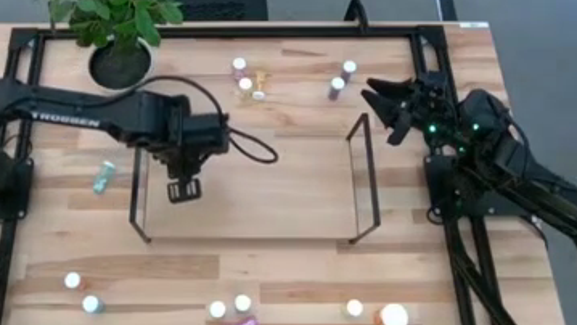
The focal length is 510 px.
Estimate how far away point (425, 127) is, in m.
0.892
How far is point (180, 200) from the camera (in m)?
0.859
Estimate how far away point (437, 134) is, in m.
0.886
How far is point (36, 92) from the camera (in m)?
0.677
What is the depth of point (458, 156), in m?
0.925
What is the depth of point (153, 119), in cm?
71.7
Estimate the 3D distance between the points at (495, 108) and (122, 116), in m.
0.575
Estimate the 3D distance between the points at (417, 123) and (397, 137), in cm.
6.8
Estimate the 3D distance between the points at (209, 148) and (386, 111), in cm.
33.9
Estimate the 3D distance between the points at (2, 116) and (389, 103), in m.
0.616
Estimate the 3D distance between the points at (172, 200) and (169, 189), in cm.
2.0
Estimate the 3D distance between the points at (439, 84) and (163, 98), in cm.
45.5
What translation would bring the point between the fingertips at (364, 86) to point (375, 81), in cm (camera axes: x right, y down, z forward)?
2.4, -0.9, 1.0
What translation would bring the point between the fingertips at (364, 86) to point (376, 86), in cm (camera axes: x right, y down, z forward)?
2.8, -0.1, 1.4
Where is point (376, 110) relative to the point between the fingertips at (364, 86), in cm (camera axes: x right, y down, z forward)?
1.4, 4.4, -3.2
